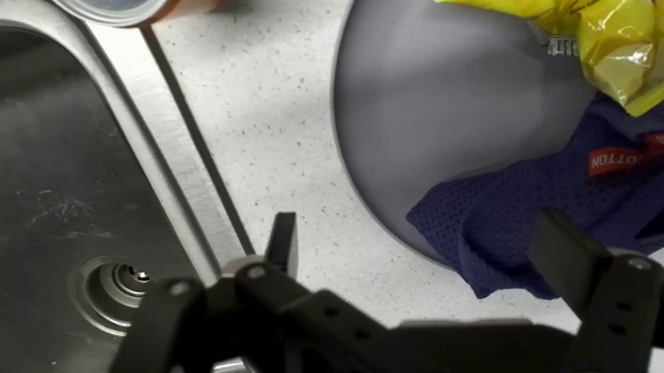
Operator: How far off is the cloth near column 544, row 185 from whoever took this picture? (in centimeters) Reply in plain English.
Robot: The cloth near column 544, row 185 is at a depth of 23.2 centimeters.
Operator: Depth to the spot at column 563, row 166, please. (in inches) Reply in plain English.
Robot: The depth of the spot at column 563, row 166 is 9.0 inches.
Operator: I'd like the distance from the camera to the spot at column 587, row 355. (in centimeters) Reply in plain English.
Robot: The z-distance from the camera to the spot at column 587, row 355 is 7.6 centimeters.
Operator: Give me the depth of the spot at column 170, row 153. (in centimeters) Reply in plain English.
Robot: Looking through the camera, the spot at column 170, row 153 is about 28.7 centimeters away.
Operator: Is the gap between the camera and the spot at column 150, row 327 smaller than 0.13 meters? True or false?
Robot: true
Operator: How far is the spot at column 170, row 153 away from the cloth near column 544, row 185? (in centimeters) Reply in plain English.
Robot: Measured in 3D, the distance from the spot at column 170, row 153 to the cloth near column 544, row 185 is 22.7 centimeters.
